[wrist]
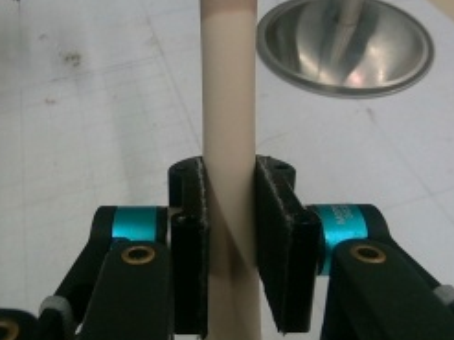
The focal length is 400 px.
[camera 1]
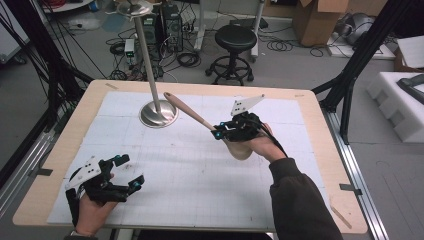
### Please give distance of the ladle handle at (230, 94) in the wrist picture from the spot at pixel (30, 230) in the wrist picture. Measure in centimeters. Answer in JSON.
{"answer_cm": 20.3}

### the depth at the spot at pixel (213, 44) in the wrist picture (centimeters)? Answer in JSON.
{"answer_cm": 9.2}

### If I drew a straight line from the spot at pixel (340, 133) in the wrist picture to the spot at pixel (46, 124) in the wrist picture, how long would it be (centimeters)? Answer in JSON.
{"answer_cm": 22.0}

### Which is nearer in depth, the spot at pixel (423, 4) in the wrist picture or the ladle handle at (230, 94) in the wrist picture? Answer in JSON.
{"answer": "ladle handle at (230, 94) in the wrist picture"}

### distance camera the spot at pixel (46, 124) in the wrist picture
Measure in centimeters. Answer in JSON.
{"answer_cm": 29.9}

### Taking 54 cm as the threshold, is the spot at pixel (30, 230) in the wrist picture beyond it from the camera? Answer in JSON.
{"answer": false}

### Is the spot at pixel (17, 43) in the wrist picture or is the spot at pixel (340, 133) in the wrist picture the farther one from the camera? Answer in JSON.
{"answer": "spot at pixel (17, 43) in the wrist picture"}

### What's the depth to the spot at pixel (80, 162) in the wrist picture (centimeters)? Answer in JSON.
{"answer_cm": 27.6}

